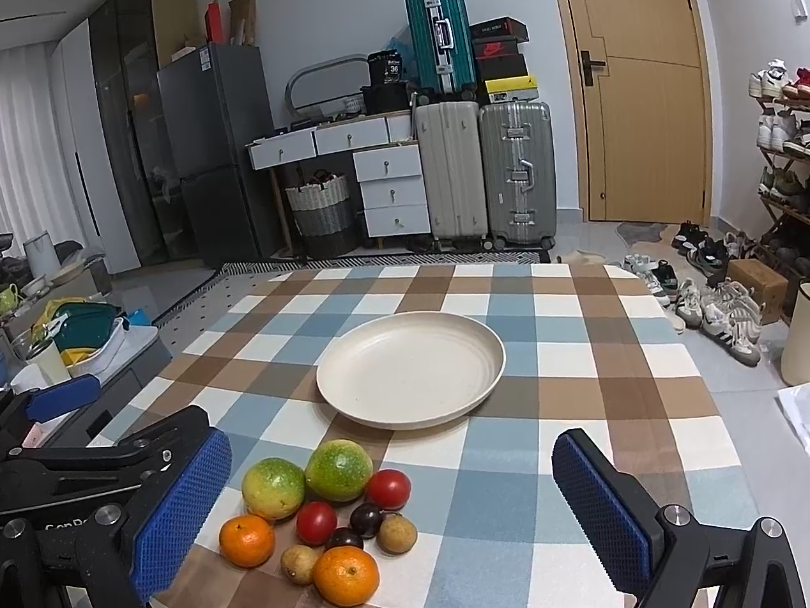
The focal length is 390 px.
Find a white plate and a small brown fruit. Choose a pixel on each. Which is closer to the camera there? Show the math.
White plate: at (417, 369), depth ≈ 42.8 cm
Small brown fruit: at (396, 536), depth ≈ 23.4 cm
Compare the depths: 23.4 < 42.8
Closer: small brown fruit
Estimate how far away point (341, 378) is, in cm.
42.7
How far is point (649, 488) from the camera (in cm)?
24.0
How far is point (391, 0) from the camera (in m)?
1.762
